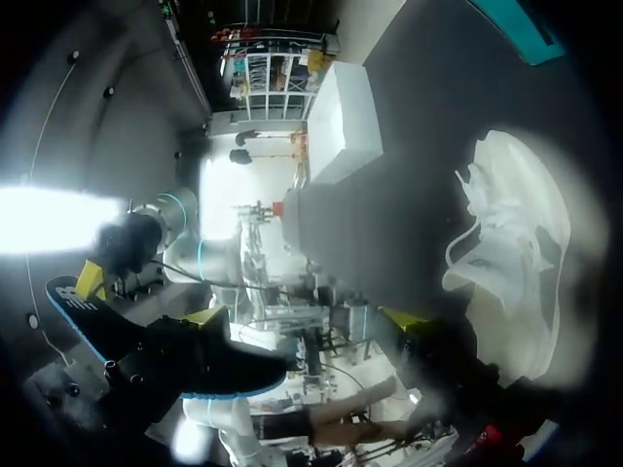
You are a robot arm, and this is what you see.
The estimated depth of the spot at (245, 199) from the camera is 4632 mm.
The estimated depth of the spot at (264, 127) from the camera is 4677 mm.
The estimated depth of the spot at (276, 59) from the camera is 2723 mm.
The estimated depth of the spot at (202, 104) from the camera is 4024 mm.
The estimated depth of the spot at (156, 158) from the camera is 3132 mm.
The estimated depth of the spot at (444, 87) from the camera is 204 mm.
